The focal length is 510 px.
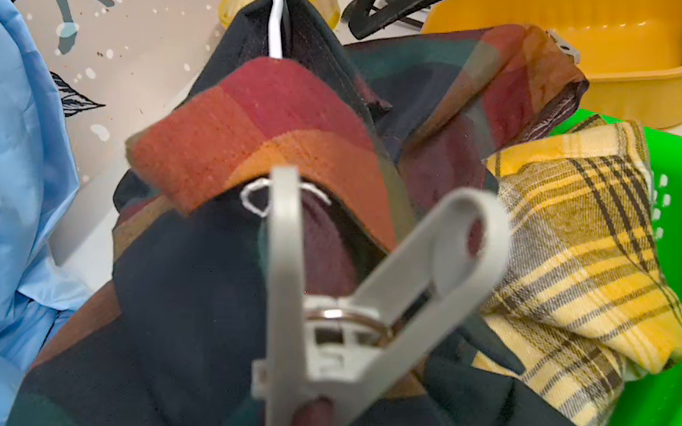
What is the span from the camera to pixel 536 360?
24.9 centimetres

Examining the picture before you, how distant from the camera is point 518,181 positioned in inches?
11.61

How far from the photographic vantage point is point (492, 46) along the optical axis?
1.006 feet

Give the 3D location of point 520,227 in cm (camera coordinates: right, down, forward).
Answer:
(9.4, 0.6, 27.9)

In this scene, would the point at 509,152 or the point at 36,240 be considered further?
the point at 36,240

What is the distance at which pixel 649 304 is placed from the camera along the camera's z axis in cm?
25.9

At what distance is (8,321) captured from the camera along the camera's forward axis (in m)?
0.45

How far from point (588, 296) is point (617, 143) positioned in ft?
0.33

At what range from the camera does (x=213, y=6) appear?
0.81 metres

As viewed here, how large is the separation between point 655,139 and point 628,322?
0.12 m

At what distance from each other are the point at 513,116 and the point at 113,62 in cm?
58.9

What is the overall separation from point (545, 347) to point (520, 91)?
147mm

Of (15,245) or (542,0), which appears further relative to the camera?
(542,0)

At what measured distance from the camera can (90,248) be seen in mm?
569

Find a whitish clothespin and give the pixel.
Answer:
(342,313)

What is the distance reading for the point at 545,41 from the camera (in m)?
0.32

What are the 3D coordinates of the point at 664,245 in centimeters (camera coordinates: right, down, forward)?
(18.7, 1.6, 31.3)

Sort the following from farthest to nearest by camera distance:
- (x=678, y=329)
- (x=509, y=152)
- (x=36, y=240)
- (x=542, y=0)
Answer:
(x=542, y=0) > (x=36, y=240) > (x=509, y=152) > (x=678, y=329)
